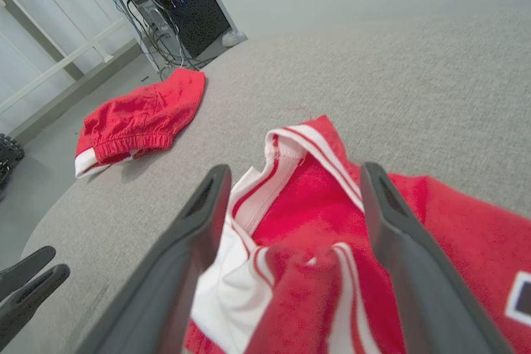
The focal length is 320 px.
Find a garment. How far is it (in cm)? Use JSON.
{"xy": [133, 125], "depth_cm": 33.6}
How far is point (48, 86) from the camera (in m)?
1.911
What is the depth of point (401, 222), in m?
0.080
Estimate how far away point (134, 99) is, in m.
0.366
